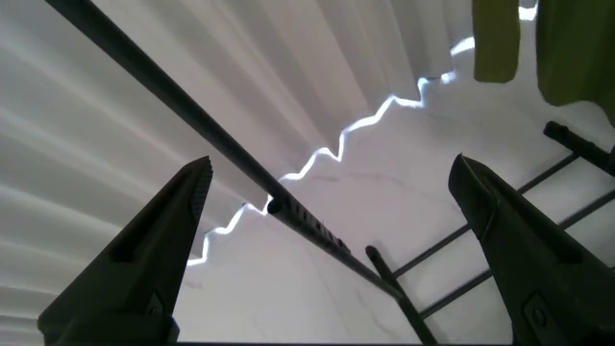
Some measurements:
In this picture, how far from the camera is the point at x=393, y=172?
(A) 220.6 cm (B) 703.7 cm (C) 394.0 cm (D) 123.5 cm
D

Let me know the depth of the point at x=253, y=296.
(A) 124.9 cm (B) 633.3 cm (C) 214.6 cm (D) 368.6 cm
A

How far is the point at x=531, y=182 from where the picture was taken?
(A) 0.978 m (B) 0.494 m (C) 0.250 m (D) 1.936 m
A

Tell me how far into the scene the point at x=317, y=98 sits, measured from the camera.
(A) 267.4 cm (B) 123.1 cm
B

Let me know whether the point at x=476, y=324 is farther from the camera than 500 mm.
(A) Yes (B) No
A

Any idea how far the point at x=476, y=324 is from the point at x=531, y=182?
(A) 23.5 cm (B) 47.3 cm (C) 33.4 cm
B

